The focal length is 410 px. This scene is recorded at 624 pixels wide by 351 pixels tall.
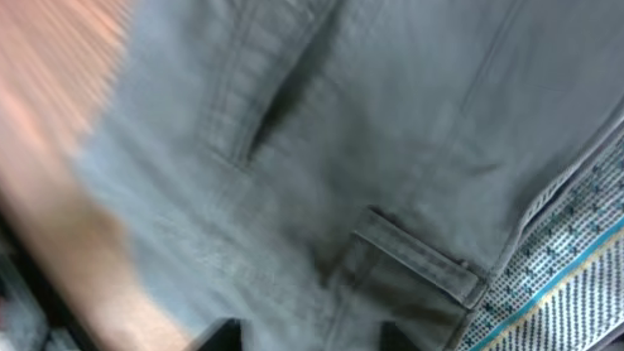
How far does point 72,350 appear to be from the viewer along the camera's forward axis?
0.954ft

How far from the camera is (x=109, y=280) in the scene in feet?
0.952

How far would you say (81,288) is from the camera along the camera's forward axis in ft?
1.014

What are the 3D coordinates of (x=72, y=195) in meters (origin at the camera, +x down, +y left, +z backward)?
(0.015, 0.178, -0.301)

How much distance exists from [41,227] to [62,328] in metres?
0.085

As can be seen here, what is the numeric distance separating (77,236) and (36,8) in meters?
0.170

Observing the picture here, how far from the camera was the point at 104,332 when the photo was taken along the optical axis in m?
0.299

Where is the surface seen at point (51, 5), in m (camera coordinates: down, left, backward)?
(-0.120, 0.184, -0.289)

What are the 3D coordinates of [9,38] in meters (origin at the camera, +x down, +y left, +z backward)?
(-0.108, 0.238, -0.321)

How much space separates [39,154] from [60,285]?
0.106m

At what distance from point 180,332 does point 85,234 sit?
10.9 centimetres

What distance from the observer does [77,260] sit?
12.09 inches

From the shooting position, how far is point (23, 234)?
34.4 centimetres

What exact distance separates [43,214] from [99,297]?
87mm

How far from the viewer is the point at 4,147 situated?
0.345 m

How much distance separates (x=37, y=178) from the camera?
0.324 metres

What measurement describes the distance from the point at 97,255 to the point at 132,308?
1.88 inches

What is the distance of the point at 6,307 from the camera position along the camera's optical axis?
0.311m
